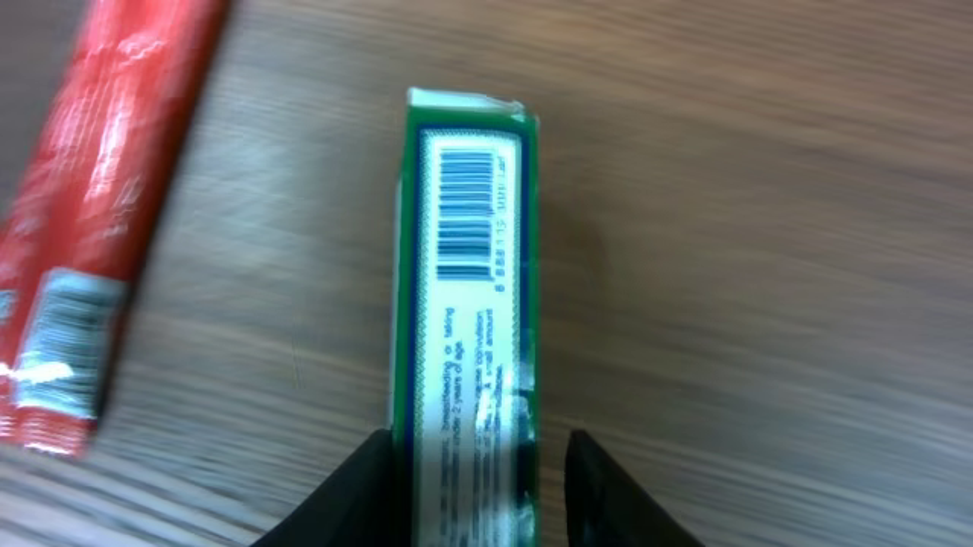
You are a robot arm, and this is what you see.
Q1. A gripper sweeps horizontally across the image from the right edge to the left edge. Which does it pass first, the green packet located at (464,328) or the red stick packet located at (96,181)?
A1. The green packet.

Q2. To list the red stick packet located at (96,181) after the green packet located at (464,328) when naming things across the image from one edge to the other, which edge, left or right, do you begin at?
A2. Right.

Q3. Suppose a depth-based mist overlay is applied to the picture. Which of the red stick packet located at (96,181) or the green packet located at (464,328) would be hidden more by the mist?
A3. The red stick packet.

